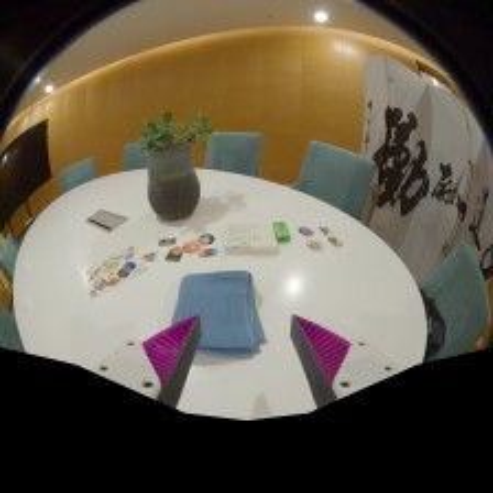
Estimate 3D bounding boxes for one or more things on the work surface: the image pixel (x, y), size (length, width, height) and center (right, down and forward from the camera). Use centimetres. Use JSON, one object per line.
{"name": "blue folded towel", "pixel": [223, 302], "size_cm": [17.1, 16.1, 6.0], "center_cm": [-5.4, 13.4, 36.6]}

